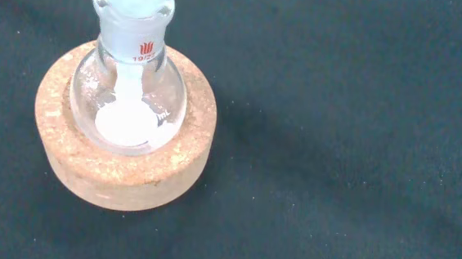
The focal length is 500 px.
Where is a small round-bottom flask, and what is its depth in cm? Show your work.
Location: (127, 87)
Edges: (77, 68), (182, 81)
Apparent size = √((182 - 77)² + (81 - 68)²) = 106 px
Actual size ≈ 4.4 cm
Depth = focal length · actual size / apparent size = 500 · 4.4 / 106 = 20.8 cm
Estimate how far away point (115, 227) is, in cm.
22.7
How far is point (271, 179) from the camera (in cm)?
25.2
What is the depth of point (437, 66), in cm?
30.4
